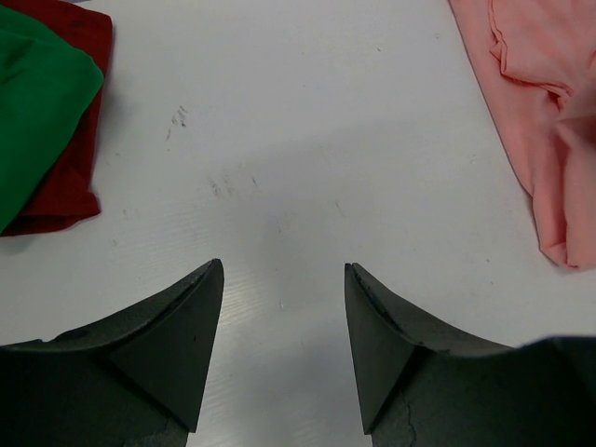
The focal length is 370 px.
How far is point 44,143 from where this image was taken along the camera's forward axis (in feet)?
0.95

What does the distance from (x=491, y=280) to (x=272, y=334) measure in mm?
223

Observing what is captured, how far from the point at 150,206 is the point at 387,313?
0.996ft

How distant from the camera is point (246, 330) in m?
0.32

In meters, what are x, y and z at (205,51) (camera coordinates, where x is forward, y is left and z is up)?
(0.399, 0.100, 0.192)

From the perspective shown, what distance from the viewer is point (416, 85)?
419 mm

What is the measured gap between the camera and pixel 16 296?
1.017 ft

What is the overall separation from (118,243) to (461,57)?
437mm

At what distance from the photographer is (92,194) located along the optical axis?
0.33 m

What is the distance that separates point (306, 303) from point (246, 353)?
0.07 metres

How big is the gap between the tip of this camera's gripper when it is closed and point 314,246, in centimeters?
20.4

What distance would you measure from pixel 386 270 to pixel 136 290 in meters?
0.23

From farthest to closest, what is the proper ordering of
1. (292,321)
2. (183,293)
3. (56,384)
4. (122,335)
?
(292,321) > (183,293) > (122,335) > (56,384)

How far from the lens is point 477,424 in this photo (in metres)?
0.05

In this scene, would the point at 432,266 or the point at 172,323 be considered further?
the point at 432,266

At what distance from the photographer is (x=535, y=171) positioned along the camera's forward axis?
1.293 ft

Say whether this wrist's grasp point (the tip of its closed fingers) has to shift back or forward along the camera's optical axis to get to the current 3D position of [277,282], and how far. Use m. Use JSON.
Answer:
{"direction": "forward", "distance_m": 0.189}

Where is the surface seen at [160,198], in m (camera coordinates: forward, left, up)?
(0.348, 0.130, 0.026)

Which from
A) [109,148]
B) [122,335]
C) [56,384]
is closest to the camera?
[56,384]

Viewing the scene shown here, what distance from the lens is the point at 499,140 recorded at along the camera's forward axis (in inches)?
16.16

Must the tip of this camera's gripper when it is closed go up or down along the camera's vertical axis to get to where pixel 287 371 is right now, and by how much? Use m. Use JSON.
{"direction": "down", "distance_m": 0.109}

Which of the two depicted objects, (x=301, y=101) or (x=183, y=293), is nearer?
(x=183, y=293)

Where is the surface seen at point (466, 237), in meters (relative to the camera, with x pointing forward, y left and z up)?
(0.372, -0.174, -0.012)

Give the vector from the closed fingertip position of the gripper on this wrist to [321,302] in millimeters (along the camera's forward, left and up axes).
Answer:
(188, -29, -53)

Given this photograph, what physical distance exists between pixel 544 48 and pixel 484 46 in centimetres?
7.3

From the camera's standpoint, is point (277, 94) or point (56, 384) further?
point (277, 94)

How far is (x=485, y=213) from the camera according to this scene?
382mm
